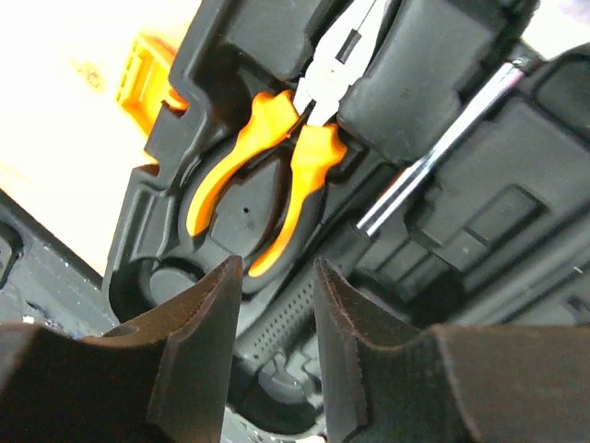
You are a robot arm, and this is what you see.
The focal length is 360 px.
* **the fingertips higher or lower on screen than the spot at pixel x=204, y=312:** higher
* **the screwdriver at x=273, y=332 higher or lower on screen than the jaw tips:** lower
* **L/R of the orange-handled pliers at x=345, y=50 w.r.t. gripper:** right
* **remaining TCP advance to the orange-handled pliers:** 3.6 centimeters
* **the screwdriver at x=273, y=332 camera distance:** 18.3 centimeters
